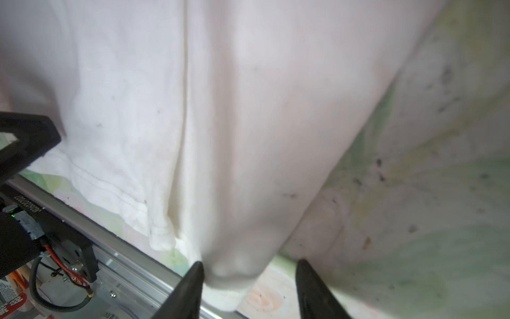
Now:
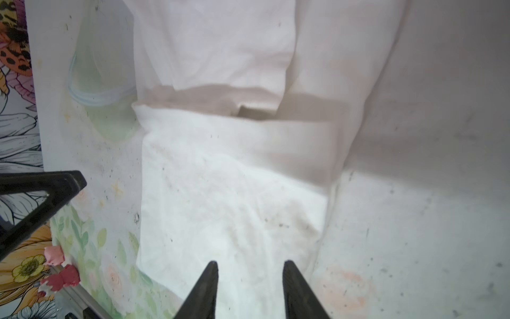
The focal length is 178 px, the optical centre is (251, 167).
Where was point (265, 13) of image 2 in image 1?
out of view
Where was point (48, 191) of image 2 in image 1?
moved
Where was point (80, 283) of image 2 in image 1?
out of view
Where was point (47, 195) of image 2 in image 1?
moved
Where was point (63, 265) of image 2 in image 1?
out of view
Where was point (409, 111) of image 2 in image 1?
out of view
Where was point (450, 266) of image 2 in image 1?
out of view
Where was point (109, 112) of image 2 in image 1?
out of view
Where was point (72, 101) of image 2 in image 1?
out of view
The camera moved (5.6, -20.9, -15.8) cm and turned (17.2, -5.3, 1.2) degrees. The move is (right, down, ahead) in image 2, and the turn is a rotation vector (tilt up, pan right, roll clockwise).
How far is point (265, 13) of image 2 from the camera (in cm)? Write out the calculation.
Match in image 1: out of view, so can't triangulate
Estimated depth ≈ 14.6 cm
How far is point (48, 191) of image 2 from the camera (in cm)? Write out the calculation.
Match in image 1: it moved, so can't triangulate
Estimated depth ≈ 13.3 cm
